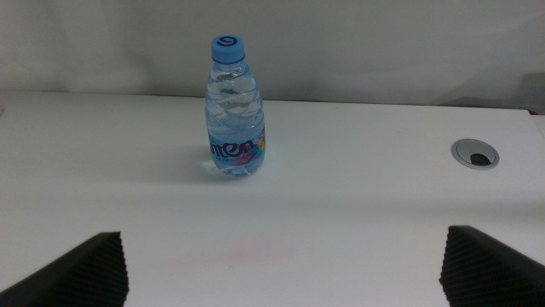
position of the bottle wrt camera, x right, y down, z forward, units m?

(-0.034, -0.047, 0.402)

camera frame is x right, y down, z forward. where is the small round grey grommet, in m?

(0.260, -0.003, 0.485)

